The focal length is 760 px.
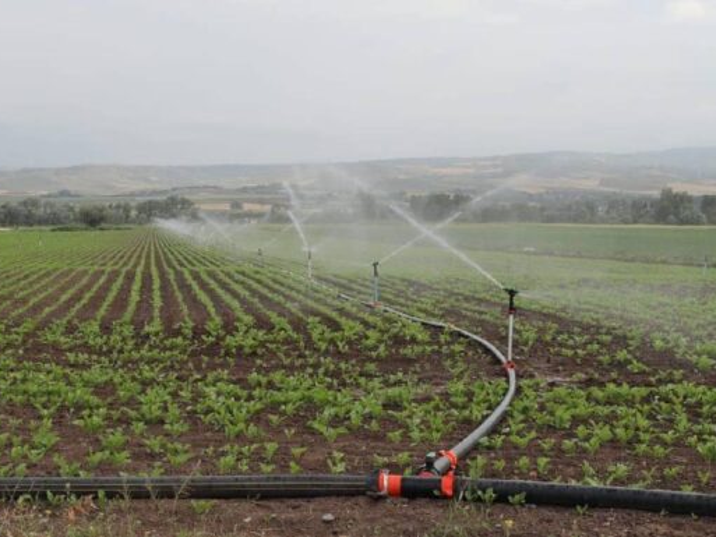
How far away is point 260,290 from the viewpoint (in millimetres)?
22852

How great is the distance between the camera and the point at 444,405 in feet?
29.9

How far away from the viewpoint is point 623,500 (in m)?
5.63

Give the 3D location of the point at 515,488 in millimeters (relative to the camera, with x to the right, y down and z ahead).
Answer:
(1188, 1665, 5785)

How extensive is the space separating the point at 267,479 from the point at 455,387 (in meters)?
4.42

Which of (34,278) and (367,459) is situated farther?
(34,278)

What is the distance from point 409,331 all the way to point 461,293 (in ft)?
27.0

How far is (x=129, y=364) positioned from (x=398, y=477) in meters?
7.15

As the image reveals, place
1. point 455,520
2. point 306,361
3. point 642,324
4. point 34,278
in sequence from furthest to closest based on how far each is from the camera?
point 34,278, point 642,324, point 306,361, point 455,520

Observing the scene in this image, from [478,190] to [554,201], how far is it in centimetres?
2882

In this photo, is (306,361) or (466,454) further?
(306,361)

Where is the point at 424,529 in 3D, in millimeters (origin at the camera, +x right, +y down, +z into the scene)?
(463, 1812, 5300)

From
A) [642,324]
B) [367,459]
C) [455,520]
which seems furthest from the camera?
[642,324]

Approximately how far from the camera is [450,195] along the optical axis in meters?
43.3

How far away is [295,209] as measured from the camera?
160 feet

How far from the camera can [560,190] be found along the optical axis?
49367 millimetres

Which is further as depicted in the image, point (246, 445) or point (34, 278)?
point (34, 278)

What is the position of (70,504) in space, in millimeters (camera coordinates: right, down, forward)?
(-2177, 1785, 5688)

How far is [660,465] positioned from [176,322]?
11.5 metres

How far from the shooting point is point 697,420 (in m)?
8.49

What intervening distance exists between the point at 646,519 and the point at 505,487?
3.27 feet

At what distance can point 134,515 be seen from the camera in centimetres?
553

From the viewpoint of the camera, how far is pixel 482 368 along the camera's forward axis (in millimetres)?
11459
